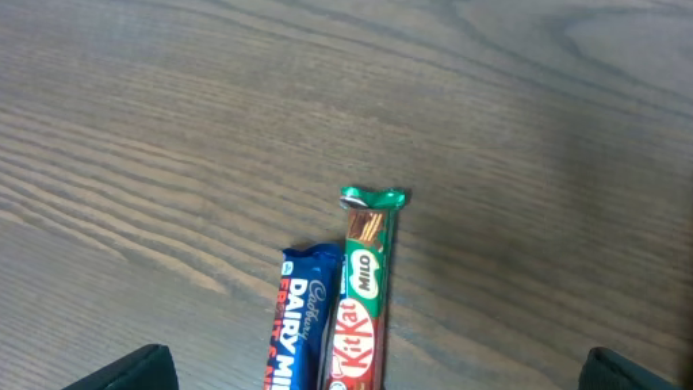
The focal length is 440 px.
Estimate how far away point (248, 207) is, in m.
0.289
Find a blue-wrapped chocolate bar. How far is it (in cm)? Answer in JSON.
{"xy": [310, 266], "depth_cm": 25.1}
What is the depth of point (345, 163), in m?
0.294
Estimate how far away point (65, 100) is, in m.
0.331
